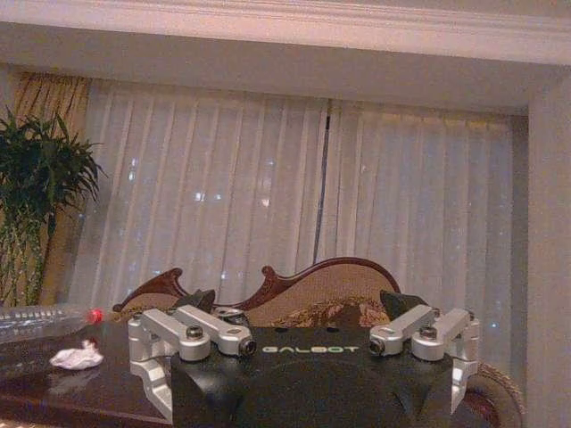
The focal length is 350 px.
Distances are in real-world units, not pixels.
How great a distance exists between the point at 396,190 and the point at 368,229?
0.393 meters

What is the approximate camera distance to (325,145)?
288.6 cm

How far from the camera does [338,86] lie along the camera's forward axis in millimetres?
2529

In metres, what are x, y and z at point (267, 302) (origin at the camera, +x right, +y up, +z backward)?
(-0.088, -0.523, -2.106)

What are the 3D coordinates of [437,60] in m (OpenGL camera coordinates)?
(0.917, 0.920, -2.041)

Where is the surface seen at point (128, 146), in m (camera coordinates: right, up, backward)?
(-1.298, 0.587, -2.934)

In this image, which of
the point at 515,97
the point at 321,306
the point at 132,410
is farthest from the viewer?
the point at 515,97

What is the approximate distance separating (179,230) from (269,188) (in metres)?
0.799

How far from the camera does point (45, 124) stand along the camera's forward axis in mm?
2071

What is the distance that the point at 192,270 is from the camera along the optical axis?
9.043 feet

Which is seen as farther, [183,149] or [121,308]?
[183,149]

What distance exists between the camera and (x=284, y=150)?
9.407 feet

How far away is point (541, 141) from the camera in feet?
7.183

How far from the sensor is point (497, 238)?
106.42 inches

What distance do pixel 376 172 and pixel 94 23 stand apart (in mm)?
2214

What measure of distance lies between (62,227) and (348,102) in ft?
8.448

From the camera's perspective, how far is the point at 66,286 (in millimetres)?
2773

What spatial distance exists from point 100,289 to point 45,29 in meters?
1.859

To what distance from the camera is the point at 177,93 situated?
2.988 meters

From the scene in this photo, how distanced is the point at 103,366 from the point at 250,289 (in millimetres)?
2189

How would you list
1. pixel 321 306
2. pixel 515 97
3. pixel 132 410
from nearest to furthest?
1. pixel 132 410
2. pixel 321 306
3. pixel 515 97

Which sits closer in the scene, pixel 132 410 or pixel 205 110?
pixel 132 410
